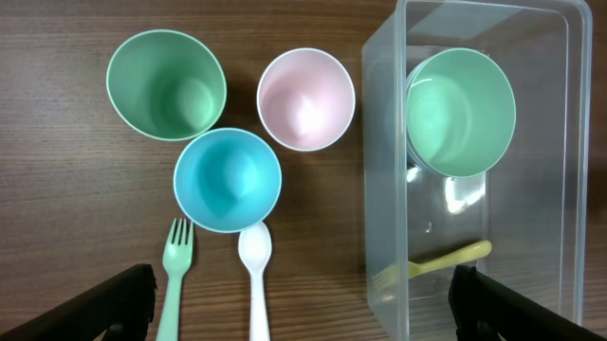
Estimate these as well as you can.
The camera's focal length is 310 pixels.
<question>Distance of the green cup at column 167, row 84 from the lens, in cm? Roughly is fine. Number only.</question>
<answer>28</answer>
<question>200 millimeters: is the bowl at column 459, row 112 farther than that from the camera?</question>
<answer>yes</answer>
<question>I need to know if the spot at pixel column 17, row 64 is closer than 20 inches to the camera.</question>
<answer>yes</answer>
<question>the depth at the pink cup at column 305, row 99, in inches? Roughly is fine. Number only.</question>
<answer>12</answer>
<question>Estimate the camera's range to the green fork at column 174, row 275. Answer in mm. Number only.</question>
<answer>293</answer>
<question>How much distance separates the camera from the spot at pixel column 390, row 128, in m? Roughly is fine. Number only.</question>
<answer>0.25</answer>
